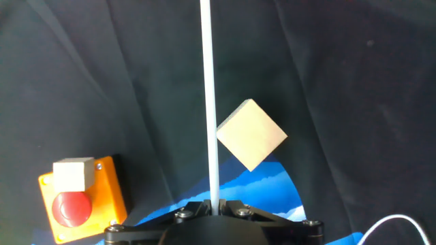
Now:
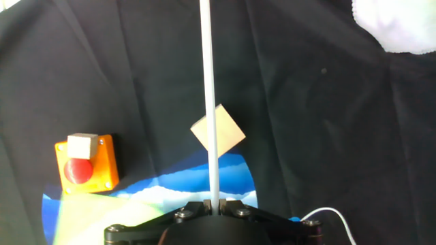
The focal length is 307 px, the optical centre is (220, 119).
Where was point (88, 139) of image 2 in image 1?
[81, 164]
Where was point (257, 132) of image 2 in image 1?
[296, 129]
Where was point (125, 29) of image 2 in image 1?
[115, 20]
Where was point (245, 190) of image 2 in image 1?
[290, 206]
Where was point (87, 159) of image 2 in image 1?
[82, 191]
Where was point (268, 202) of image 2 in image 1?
[320, 218]
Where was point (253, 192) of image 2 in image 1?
[300, 207]
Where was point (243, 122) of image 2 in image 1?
[278, 118]
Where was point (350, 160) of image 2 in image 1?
[416, 151]
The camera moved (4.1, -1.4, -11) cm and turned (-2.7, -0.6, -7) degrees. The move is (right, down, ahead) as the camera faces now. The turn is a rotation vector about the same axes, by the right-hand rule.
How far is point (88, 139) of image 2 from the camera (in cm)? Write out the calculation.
In image 1: (81, 164)
Lens distortion: small
Without the rotation = (81, 164) rotated by (2.7, 0.6, 7) degrees = (82, 132)
Disparity in y = 132 − 139 = -7 px, too small to triangulate
Depth ≈ 41.8 cm
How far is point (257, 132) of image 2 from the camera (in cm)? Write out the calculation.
In image 1: (296, 129)
Lens distortion: small
Without the rotation = (296, 129) rotated by (2.7, 0.6, 7) degrees = (298, 124)
Disparity in x = 298 − 257 = 41 px
Pixels from centre = 298 − 220 = 78 px
Depth = (focal length × move right − pixels from centre × move ahead) / disparity = (307 × 4.1 − 78 × (-11)) / 41 = (1258.7 − (-858)) / 41 = 2116.7 / 41 = 51.6 cm
